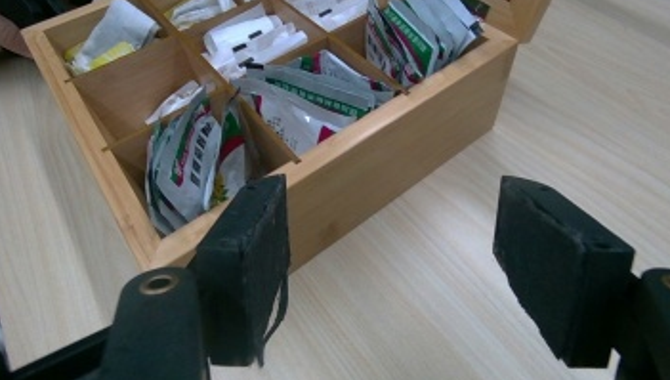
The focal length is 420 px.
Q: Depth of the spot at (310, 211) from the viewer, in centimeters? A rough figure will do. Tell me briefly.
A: It's roughly 21 centimetres from the lens.
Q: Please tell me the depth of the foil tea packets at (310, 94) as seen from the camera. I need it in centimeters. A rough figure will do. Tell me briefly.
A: Its depth is about 23 centimetres.
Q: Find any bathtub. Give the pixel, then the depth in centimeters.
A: I don't see the bathtub anywhere in the frame.
